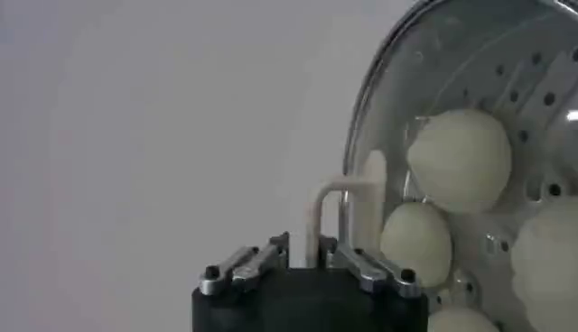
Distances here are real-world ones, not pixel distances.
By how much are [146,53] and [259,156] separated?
230 millimetres

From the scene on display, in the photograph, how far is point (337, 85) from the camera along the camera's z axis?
1.613 ft

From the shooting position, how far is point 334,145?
1.683 ft

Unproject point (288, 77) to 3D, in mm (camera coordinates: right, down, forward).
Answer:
(3, -144, 480)

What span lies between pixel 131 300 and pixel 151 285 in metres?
0.041

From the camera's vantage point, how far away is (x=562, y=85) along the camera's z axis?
0.164m

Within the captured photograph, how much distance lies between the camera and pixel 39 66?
0.423 m

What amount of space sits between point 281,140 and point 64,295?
1.427 ft

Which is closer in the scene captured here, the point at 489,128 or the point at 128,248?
the point at 489,128

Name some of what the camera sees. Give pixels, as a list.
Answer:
- clear glass cover (388,62)

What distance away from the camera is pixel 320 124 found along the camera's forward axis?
19.74 inches

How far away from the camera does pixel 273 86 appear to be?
0.478 metres

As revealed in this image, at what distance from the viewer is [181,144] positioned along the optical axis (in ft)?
1.528

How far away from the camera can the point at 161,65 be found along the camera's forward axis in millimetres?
446

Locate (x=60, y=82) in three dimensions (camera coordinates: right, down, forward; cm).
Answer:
(-32.8, -12.2, 42.9)

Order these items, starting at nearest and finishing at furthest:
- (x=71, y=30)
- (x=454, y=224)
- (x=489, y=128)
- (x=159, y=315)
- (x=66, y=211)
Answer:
(x=489, y=128) → (x=454, y=224) → (x=71, y=30) → (x=66, y=211) → (x=159, y=315)

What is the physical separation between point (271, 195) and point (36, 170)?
361 millimetres

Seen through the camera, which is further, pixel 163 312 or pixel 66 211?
pixel 163 312
